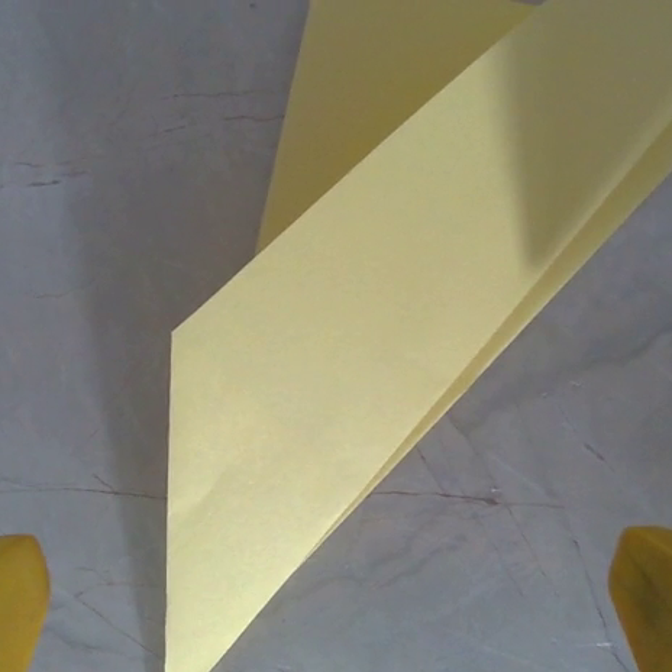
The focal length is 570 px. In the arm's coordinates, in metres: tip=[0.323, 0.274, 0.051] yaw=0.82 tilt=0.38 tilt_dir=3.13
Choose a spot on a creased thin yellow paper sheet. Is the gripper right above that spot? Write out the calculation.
Creased thin yellow paper sheet: at (445, 223)
Spot straight below the gripper: (369, 477)
Offset right in the picture: about 0.016 m
Offset up in the picture: about 0.055 m
Picture right, in the arm's axes = (cos(yaw), sin(yaw)) = (cos(0.82), sin(0.82)) = (0.682, 0.731)
Picture up, in the arm's axes = (-sin(yaw), cos(yaw)) = (-0.731, 0.682)
Move = offset right * picture right + offset up * picture up = 0.016 * (0.682, 0.731) + 0.055 * (-0.731, 0.682) = (-0.029, 0.049) m
Target = tip + move = (0.323, 0.274) + (-0.029, 0.049) = (0.294, 0.323) m
Distance to move = sqrt((-0.029)^2 + 0.049^2) = 0.057 m
Lined up (within 0.02 m)? 0.057 >= 0.02, so no
